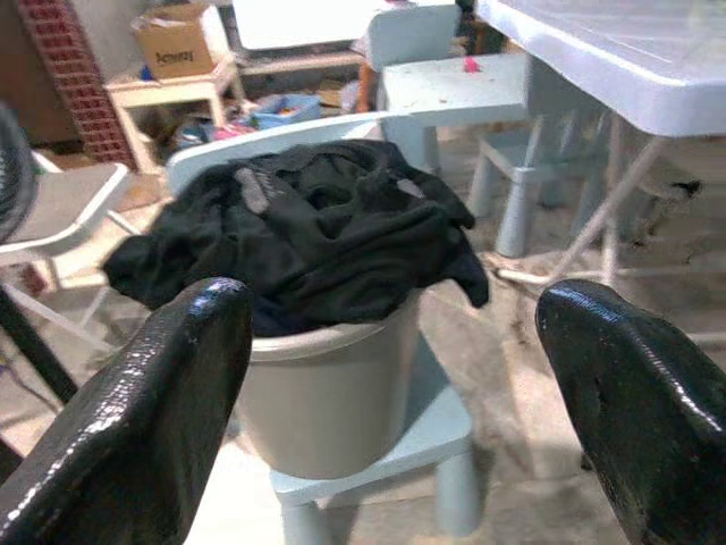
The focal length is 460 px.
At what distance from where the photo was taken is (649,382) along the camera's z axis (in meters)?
0.065

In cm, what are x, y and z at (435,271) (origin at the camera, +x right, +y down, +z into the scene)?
(6.6, 0.1, 43.3)

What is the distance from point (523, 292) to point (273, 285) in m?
1.073

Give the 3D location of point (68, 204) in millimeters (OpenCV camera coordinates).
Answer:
(-697, -156, 1067)

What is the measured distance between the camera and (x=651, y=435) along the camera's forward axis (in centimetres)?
6.5

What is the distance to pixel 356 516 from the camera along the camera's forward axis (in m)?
0.863

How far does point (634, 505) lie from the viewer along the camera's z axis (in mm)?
71

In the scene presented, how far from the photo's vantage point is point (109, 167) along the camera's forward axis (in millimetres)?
1235

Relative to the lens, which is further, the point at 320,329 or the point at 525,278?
the point at 525,278

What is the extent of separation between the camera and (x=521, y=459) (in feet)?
3.049

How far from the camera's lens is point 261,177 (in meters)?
0.504

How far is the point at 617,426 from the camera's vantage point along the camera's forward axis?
7.4 centimetres

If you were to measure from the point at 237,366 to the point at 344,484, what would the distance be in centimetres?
60.4

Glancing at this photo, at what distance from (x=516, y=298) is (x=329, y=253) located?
103.3 centimetres

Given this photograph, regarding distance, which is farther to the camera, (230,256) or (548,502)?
(548,502)

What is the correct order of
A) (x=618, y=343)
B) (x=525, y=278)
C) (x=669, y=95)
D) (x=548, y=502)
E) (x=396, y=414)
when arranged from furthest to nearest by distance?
(x=525, y=278) → (x=548, y=502) → (x=396, y=414) → (x=669, y=95) → (x=618, y=343)

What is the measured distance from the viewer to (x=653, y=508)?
0.219 feet

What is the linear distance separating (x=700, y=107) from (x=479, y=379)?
82.5 cm

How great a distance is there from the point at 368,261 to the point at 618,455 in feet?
1.073

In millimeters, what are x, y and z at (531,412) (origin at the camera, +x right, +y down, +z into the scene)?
(371, 315, 1013)

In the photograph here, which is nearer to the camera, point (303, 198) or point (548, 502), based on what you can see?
point (303, 198)

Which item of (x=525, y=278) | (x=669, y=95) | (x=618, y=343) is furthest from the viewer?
(x=525, y=278)

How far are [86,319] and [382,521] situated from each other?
84.3cm
